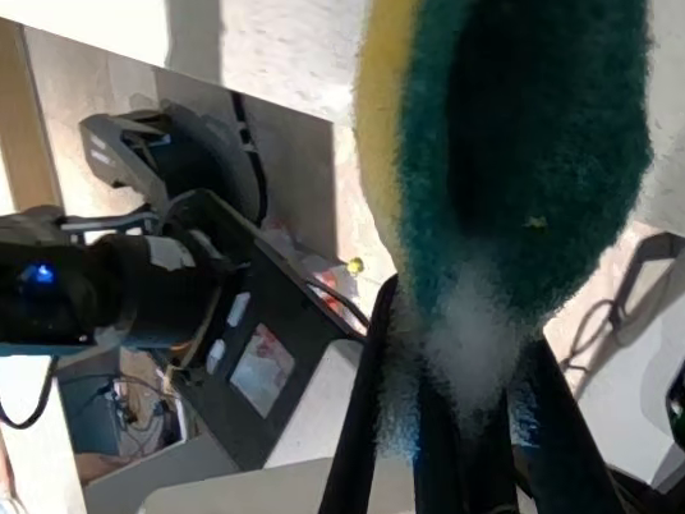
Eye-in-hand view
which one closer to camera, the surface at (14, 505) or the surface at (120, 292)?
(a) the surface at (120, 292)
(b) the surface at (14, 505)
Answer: (a)
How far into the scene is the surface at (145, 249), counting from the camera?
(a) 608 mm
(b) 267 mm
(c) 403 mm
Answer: (a)
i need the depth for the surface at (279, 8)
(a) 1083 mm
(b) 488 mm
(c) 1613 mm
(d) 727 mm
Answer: (b)
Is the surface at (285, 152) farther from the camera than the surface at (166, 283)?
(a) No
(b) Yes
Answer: (b)
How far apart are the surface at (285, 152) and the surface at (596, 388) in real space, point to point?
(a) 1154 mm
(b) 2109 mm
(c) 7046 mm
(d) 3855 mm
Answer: (a)
